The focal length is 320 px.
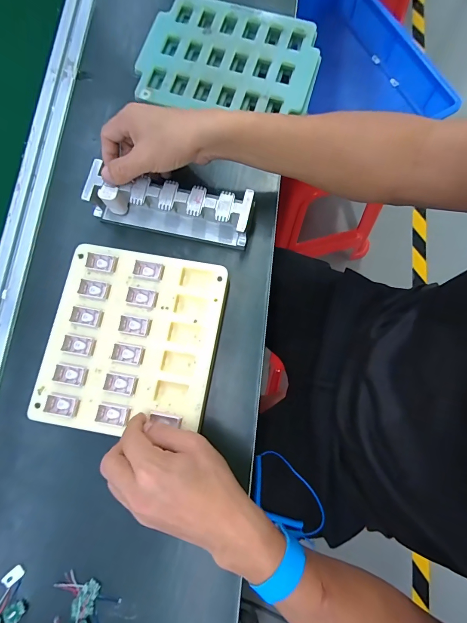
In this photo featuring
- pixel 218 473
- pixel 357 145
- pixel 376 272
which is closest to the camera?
pixel 218 473

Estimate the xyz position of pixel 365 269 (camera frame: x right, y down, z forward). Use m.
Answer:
(0.483, -0.150, 1.145)

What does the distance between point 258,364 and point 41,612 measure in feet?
1.076

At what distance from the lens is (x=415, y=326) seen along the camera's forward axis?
0.321m

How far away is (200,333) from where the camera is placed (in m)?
0.352

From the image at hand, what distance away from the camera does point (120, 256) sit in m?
0.376

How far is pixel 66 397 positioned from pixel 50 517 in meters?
0.128

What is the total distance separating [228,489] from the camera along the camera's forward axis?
0.261 m

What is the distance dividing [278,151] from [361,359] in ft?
0.824

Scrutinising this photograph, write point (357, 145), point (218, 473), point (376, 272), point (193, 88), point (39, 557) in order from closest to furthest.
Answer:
point (218, 473) → point (357, 145) → point (39, 557) → point (193, 88) → point (376, 272)

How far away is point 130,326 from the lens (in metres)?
0.363

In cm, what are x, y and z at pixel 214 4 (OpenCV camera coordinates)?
(-2.5, -41.8, 44.6)

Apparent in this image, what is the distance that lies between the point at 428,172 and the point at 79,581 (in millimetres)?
530

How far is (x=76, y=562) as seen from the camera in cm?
33.6

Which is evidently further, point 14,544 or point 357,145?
point 14,544

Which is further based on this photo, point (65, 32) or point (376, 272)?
point (376, 272)

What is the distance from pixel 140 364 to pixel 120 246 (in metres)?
0.158

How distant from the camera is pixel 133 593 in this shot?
32.3cm

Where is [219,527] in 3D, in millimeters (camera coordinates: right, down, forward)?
(-10, 169, 248)

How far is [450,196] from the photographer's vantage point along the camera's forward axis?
0.958 ft

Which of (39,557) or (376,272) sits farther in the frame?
(376,272)

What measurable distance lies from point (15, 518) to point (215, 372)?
0.843 ft

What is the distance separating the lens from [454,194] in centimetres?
28.6
